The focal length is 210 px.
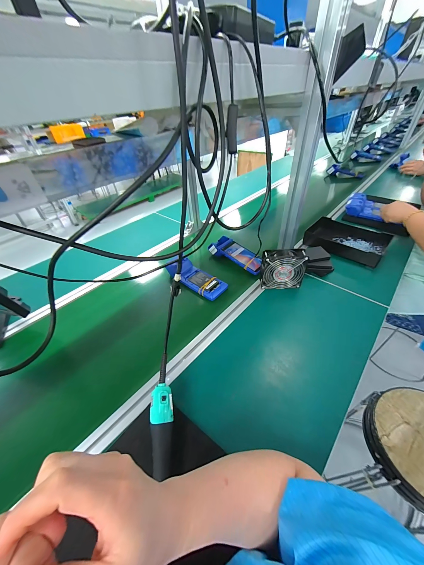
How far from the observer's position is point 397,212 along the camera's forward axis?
77.0cm

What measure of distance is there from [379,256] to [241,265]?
0.429 meters

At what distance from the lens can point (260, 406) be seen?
41.8 centimetres

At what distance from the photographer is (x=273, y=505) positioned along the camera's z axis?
0.234 meters

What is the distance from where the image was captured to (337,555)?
0.172m

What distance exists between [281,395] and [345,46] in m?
0.690

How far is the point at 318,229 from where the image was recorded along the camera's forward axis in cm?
84.7

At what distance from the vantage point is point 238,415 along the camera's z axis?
15.89 inches

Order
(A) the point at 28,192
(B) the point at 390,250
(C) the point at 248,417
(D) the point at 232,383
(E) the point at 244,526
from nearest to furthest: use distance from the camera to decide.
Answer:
(E) the point at 244,526, (A) the point at 28,192, (C) the point at 248,417, (D) the point at 232,383, (B) the point at 390,250

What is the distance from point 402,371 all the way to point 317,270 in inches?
36.80

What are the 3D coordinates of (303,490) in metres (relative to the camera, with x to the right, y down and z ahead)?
(0.105, 0.238, 0.239)

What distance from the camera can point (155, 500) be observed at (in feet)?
0.526

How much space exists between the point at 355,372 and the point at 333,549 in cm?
33.7

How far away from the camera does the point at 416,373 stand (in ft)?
3.602

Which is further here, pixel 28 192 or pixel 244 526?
pixel 28 192

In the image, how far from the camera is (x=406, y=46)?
4.827 ft

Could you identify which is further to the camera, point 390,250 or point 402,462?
point 390,250

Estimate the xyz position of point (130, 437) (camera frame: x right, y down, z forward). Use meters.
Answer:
(-0.146, 0.279, 0.378)

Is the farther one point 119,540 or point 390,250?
point 390,250

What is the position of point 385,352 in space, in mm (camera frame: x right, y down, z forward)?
(919, 373, 1113)

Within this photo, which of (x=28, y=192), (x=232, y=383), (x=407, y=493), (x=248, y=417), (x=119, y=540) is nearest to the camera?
(x=119, y=540)

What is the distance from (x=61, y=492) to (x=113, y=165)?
1.414 ft

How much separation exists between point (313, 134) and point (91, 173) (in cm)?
46.7
